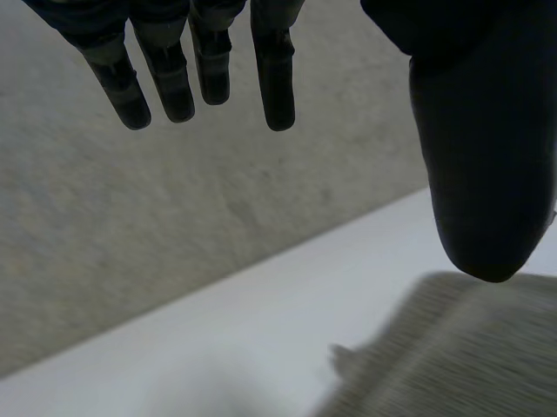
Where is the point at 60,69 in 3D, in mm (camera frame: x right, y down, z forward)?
(-317, -207, 490)

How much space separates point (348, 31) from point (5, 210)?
685mm

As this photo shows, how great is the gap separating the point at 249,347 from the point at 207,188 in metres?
0.300

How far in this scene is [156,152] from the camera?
551mm

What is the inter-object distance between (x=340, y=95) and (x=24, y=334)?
67.9 centimetres

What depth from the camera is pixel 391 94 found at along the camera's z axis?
30.07 inches

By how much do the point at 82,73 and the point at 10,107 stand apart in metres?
0.105

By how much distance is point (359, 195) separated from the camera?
732 millimetres

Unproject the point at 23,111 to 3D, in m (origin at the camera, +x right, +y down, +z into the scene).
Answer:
(-0.357, -0.140, 0.473)

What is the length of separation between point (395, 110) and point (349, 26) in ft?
0.679

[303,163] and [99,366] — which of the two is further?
[303,163]

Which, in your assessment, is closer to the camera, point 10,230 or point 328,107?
point 10,230

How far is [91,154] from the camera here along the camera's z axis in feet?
1.677

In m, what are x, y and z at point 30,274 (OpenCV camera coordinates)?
(-0.353, 0.091, 0.481)

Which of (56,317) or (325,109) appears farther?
(325,109)

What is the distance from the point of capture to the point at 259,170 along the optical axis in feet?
2.069

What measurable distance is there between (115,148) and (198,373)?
1.182ft

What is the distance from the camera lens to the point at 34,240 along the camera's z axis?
1.583 ft

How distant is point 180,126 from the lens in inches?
22.30

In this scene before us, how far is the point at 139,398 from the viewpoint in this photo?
13.21 inches

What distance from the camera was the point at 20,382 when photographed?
439mm
